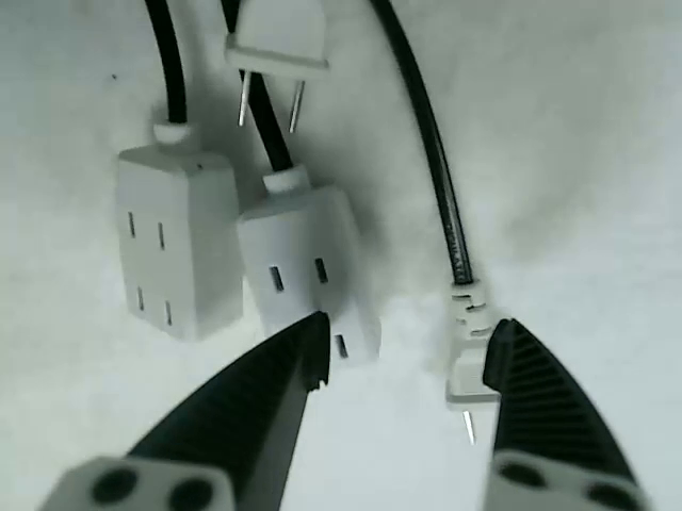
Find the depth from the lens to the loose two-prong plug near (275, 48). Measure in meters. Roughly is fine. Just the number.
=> 0.11
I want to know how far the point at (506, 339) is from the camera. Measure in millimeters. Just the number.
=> 114
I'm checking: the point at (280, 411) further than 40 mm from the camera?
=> Yep.
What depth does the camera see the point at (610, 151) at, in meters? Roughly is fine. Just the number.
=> 0.13
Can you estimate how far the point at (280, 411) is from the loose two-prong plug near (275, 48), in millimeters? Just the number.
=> 81
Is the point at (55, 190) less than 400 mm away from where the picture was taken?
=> Yep.
